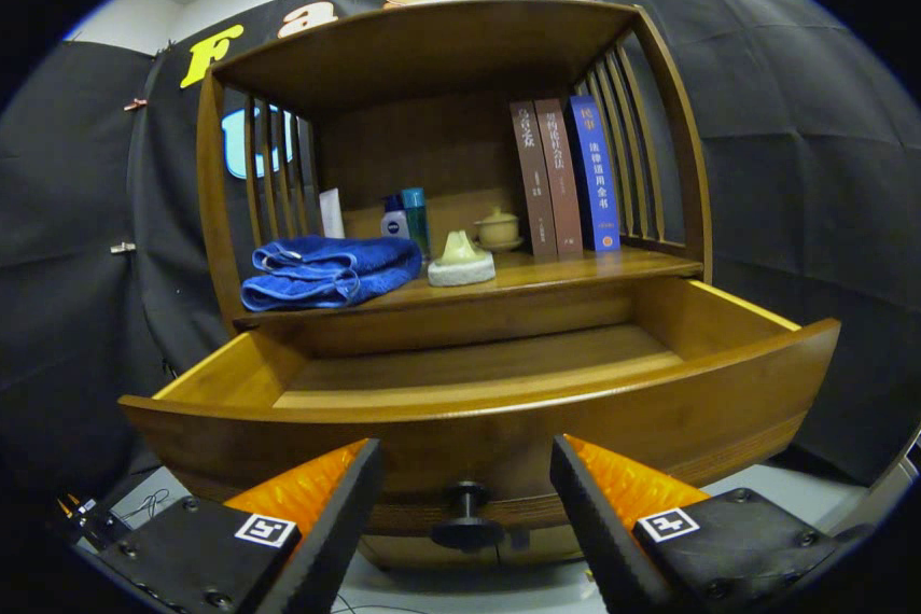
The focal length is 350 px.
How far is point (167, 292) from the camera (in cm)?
92.2
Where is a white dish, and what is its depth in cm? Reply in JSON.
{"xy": [462, 263], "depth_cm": 36.3}
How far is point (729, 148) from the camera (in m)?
0.630
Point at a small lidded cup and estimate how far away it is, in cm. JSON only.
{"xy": [499, 227], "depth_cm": 54.7}
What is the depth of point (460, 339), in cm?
46.8
